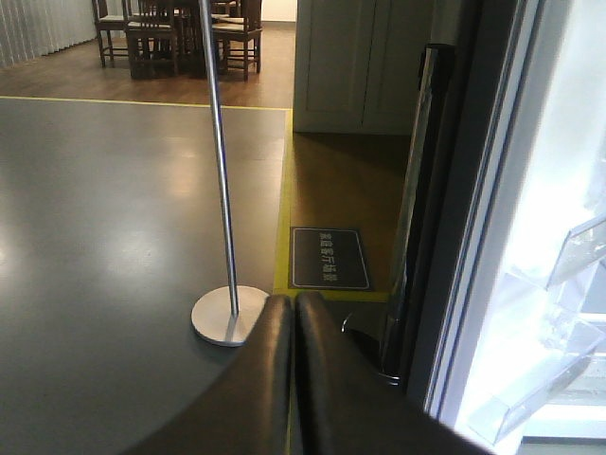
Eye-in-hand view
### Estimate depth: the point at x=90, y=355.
~125.6 centimetres

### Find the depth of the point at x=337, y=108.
~338.9 centimetres

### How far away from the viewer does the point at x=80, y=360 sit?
~124.1 centimetres

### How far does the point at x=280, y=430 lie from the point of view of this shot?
~6.5 centimetres

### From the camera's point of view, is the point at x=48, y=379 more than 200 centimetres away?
No

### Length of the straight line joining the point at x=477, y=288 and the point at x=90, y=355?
~105.6 centimetres

